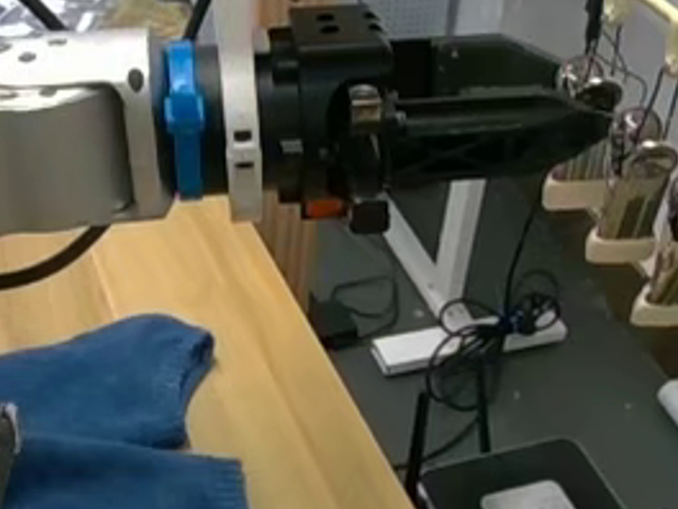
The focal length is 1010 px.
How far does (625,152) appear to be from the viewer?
317mm

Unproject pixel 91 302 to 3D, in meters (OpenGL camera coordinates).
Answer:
(-0.145, -0.028, -0.580)

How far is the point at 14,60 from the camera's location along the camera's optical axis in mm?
289

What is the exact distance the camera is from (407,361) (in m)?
1.38

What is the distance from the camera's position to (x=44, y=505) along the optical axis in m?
0.45

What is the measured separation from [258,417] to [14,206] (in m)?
0.26

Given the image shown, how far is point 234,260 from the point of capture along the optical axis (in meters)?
0.62

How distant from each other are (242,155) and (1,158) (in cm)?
6.9

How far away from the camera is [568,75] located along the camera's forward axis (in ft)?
1.05

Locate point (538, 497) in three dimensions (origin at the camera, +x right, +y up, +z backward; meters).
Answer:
(0.238, -0.292, -1.202)

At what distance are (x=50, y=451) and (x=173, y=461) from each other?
58mm

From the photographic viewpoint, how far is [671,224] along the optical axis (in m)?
0.31

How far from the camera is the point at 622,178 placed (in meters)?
0.32

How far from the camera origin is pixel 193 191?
12.22 inches

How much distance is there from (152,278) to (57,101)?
1.088 ft

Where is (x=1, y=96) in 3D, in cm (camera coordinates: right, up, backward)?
(-9.4, 4.4, -27.6)

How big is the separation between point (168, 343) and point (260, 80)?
0.895ft

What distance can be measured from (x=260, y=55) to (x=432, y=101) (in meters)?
0.06
